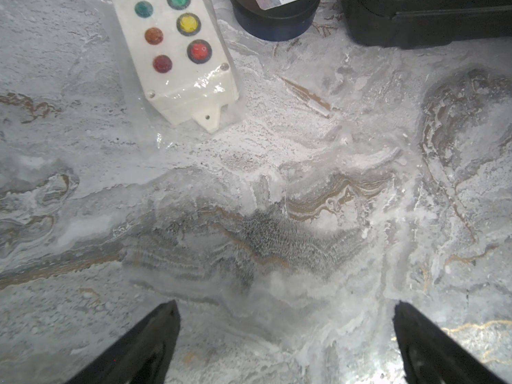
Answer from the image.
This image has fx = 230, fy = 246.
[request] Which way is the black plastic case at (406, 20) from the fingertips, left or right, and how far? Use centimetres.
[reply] 8.9 centimetres to the right
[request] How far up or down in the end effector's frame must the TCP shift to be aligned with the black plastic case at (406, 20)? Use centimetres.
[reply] 11.4 centimetres up
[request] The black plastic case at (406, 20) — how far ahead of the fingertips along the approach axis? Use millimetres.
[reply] 142 millimetres
